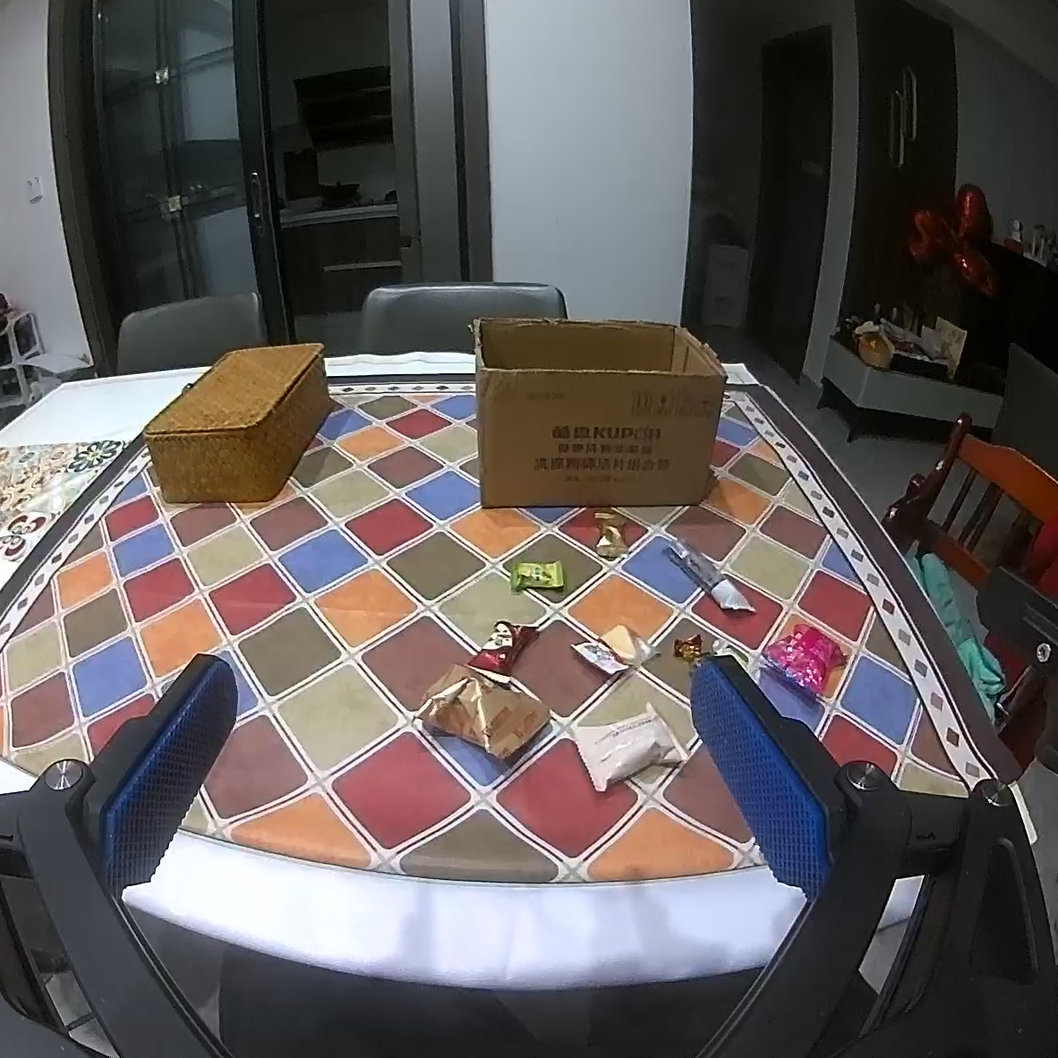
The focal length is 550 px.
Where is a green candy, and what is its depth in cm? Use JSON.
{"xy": [540, 577], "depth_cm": 45.0}
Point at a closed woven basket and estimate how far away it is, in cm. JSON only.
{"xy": [243, 425], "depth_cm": 53.2}
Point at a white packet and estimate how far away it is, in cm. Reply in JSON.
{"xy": [627, 750], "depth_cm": 30.2}
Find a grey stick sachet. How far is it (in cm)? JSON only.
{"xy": [710, 580], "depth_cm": 43.6}
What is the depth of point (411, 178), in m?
1.604
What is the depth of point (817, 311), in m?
2.358
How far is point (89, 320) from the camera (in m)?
1.693
